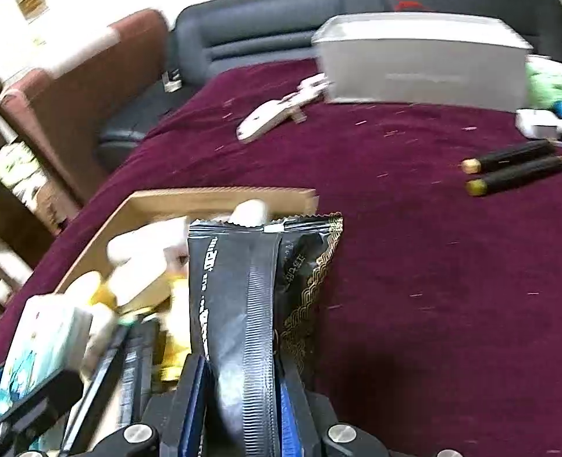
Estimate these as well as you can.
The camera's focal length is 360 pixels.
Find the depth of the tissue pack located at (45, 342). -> Approx. 14.1 centimetres
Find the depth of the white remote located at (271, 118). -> Approx. 46.6 centimetres
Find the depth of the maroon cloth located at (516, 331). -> Approx. 20.4 centimetres
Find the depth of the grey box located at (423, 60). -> Approx. 40.0 centimetres
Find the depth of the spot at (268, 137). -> Approx. 45.6 centimetres
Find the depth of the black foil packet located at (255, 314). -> Approx. 11.4 centimetres
